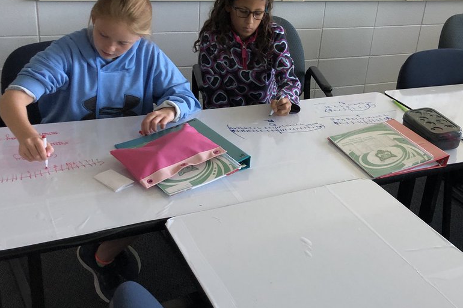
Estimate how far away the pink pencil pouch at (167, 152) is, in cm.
136.0
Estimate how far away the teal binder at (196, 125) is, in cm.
147.9
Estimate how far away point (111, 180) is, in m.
1.280
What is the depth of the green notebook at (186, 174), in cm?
139.7
